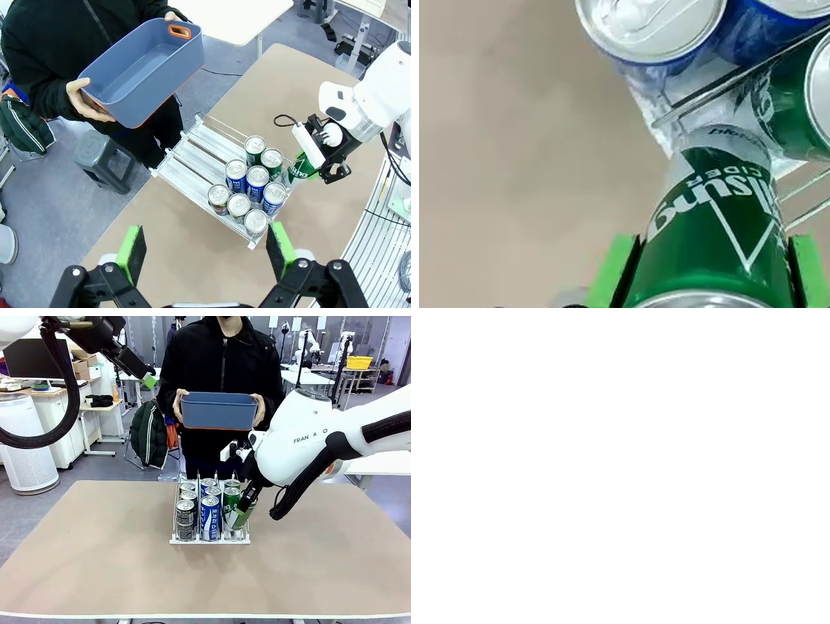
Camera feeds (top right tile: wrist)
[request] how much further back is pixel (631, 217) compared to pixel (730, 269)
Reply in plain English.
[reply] Along the optical axis, pixel (631, 217) is offset behind pixel (730, 269) by 199 mm.
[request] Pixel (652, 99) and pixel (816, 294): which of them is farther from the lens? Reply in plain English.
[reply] Of pixel (652, 99) and pixel (816, 294), the one sitting further away is pixel (652, 99).
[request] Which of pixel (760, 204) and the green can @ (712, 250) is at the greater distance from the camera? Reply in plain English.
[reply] As for pixel (760, 204) and the green can @ (712, 250), the farther away is pixel (760, 204).
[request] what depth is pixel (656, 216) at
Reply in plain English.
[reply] From the look of it, pixel (656, 216) is 144 mm from the camera.
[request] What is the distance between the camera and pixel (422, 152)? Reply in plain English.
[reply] Pixel (422, 152) appears at a camera distance of 315 mm.
